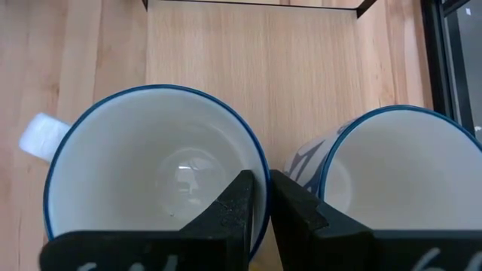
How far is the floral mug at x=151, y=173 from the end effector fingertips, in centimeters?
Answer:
7
